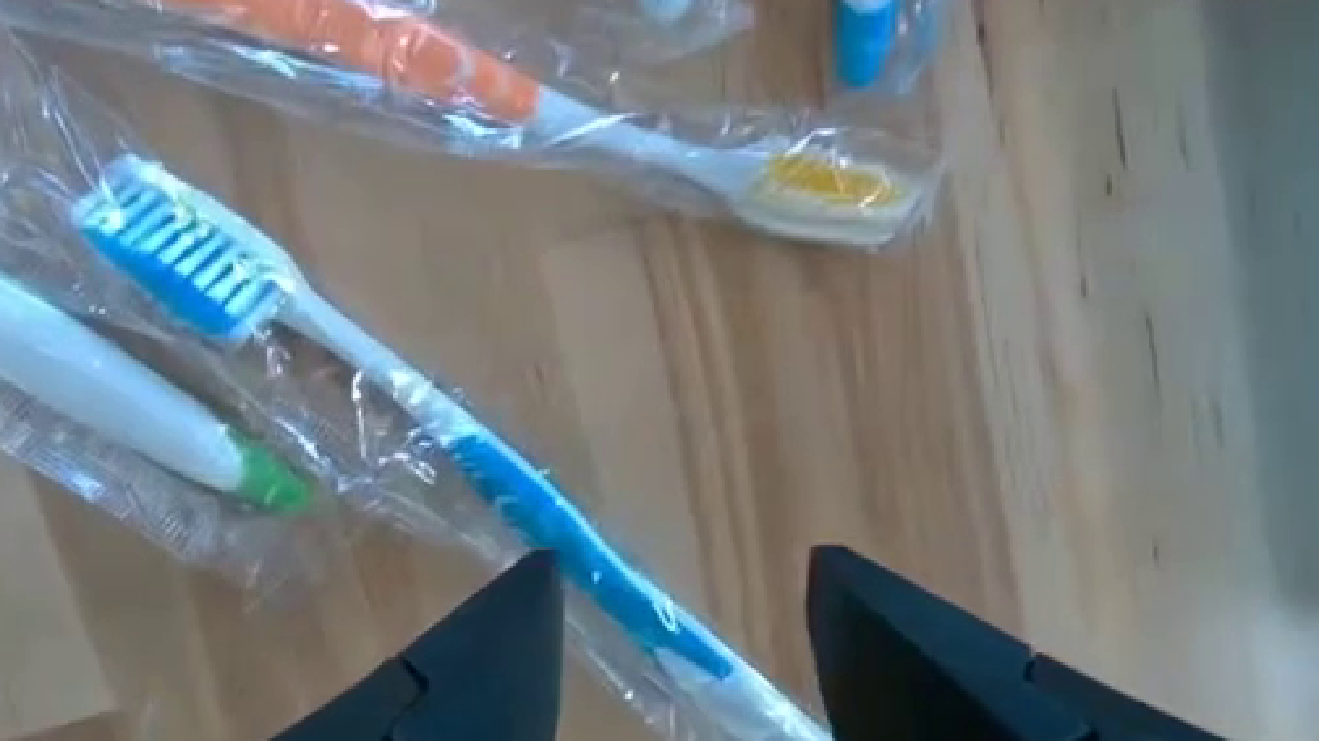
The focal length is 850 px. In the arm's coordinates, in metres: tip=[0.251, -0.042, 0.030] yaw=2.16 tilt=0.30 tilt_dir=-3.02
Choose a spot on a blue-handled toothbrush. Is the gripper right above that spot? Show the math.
Blue-handled toothbrush: pixel (553, 522)
Going straight down, the gripper lands at: (648, 518)
Offset right in the picture: about -0.017 m
Offset up in the picture: about 0.001 m
Picture right, in the arm's axes = (cos(yaw), sin(yaw)) = (cos(2.16), sin(2.16)) = (-0.556, 0.831)
Picture up, in the arm's axes = (-sin(yaw), cos(yaw)) = (-0.831, -0.556)
Move = offset right * picture right + offset up * picture up = -0.017 * (-0.556, 0.831) + 0.001 * (-0.831, -0.556) = (0.009, -0.015) m
Target = tip + move = (0.251, -0.042) + (0.009, -0.015) = (0.260, -0.057) m
Distance to move = sqrt(0.009^2 + (-0.015)^2) = 0.017 m
Lined up (within 0.02 m)? 0.017 < 0.02, so yes
